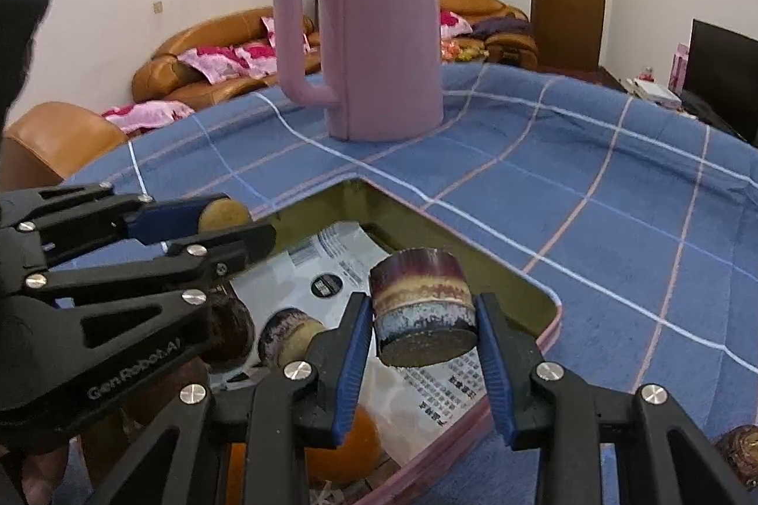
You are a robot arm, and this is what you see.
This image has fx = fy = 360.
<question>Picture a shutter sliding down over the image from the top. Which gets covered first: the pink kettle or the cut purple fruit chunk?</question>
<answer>the pink kettle</answer>
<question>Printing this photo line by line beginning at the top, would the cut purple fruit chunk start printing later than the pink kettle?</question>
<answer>yes</answer>
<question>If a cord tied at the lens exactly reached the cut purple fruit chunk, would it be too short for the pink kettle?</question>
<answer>yes</answer>
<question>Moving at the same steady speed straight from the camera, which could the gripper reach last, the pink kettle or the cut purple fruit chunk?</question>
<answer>the pink kettle</answer>
